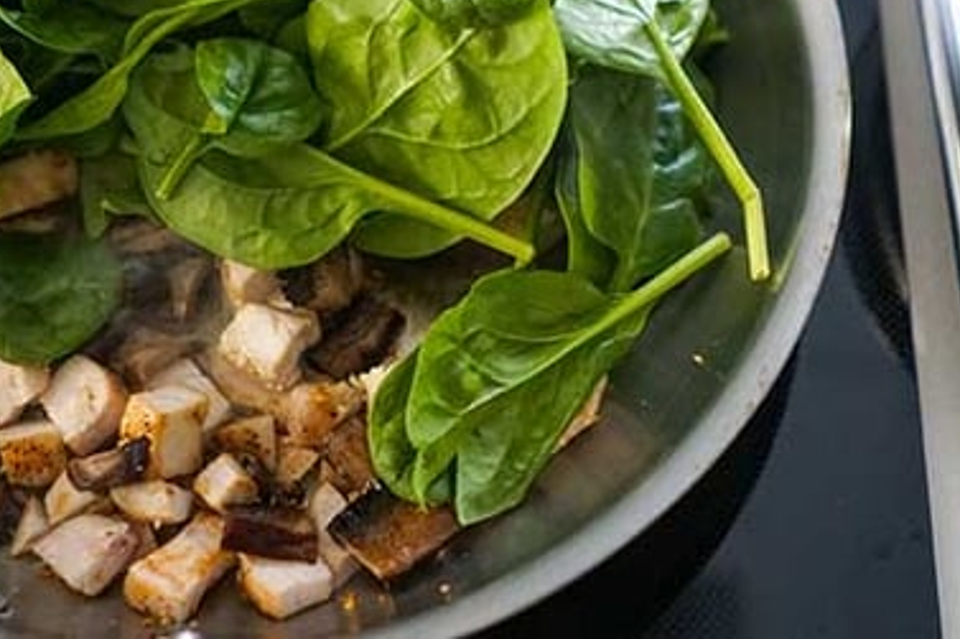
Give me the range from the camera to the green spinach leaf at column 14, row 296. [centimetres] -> 67.2 centimetres
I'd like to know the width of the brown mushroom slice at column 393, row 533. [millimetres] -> 19 millimetres
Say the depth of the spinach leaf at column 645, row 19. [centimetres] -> 65.5 centimetres
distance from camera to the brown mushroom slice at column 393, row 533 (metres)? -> 0.649 metres
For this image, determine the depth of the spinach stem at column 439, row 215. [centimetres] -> 65.7 centimetres
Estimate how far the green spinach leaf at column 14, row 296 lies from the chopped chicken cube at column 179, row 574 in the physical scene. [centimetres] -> 7.8 centimetres
